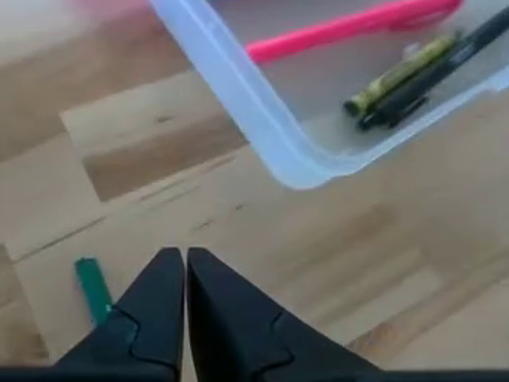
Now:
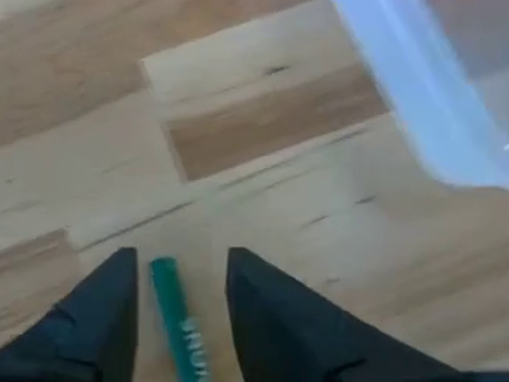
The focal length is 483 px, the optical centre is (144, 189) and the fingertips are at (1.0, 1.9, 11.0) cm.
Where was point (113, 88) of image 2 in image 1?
[39, 134]
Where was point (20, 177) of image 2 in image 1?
out of view
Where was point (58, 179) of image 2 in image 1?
out of view
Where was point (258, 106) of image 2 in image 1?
[154, 144]
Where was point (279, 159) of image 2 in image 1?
[173, 181]
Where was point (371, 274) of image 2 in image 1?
[251, 261]
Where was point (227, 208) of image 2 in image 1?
[137, 219]
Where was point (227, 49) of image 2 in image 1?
[126, 106]
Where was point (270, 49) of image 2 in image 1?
[158, 104]
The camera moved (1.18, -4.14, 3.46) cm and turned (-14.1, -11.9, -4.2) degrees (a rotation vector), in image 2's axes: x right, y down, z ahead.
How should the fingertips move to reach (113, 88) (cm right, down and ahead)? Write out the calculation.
In image 1: (39, 134)
Lens distortion: small
With the camera's turn undone = (39, 134) rotated by (14.1, 11.9, 4.2) degrees = (147, 6)
Disparity in y = 6 - 88 = -82 px
Pixels from centre = 6 - 189 = -183 px
Depth = (focal length * move down - pixels from centre * move ahead) / disparity = (483 * (-4.14) - (-183) * 3.46) / (-82) = (-1999.62 - (-633.18)) / (-82) = -1366.44 / (-82) = 16.7 cm
Right of the camera = (x - centre x) * depth / focal length = (113 - 144) * 16.7 / 483 = -1.1 cm
Down from the camera = (y - centre y) * depth / focal length = (88 - 189) * 16.7 / 483 = -3.5 cm
Offset = (right, down, depth) - fingertips = (-1.1, -3.5, 16.7) - (1.0, 1.9, 11.0) = (-2.1, -5.4, 5.7) cm
Is that point where the fingertips would close? no
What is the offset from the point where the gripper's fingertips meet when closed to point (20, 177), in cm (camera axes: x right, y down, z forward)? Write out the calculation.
In image 1: out of view, so can't triangulate
Depth: about 16.1 cm
Right of the camera = (x - centre x) * depth / focal length = (20 - 144) * 16.1 / 483 = -4.1 cm
Down from the camera = (y - centre y) * depth / focal length = (177 - 189) * 16.1 / 483 = -0.4 cm
Offset = (right, down, depth) - fingertips = (-4.1, -0.4, 16.1) - (1.0, 1.9, 11.0) = (-5.1, -2.3, 5.1) cm
Is that point where the fingertips would close? no
